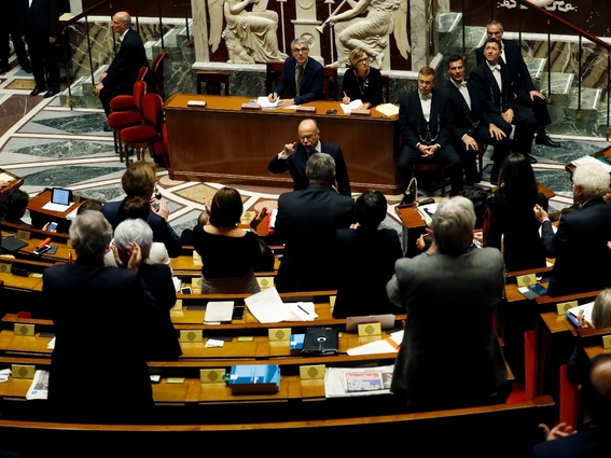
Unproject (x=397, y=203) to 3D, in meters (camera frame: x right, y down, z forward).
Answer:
(0.78, -0.22, 16.71)

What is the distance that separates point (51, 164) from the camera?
1901 cm

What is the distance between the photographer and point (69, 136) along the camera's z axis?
20.5m

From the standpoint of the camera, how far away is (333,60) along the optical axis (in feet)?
63.8

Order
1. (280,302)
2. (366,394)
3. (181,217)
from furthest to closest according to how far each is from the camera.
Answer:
(181,217) → (280,302) → (366,394)

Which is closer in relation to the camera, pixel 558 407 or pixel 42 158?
pixel 558 407

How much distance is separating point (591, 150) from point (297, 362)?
33.7ft

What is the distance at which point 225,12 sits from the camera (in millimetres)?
19529

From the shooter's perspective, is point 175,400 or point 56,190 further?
point 56,190

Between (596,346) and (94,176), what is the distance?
1047 centimetres

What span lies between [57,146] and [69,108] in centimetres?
232

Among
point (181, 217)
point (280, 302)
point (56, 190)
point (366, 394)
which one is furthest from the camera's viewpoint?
point (181, 217)

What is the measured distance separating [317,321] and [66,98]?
538 inches

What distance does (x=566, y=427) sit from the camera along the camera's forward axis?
6.40 meters

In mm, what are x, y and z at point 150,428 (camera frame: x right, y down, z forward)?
(-549, 705, 6893)

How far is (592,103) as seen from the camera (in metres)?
19.2

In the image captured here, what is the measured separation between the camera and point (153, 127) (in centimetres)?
1803

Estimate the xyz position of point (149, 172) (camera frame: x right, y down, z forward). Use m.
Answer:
(-0.83, -0.30, 10.37)

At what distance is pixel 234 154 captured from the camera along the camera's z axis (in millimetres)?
17764

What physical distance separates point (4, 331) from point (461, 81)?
7.81m

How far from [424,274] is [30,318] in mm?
3812

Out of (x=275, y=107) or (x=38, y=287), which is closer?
(x=38, y=287)

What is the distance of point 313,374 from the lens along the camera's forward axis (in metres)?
8.34
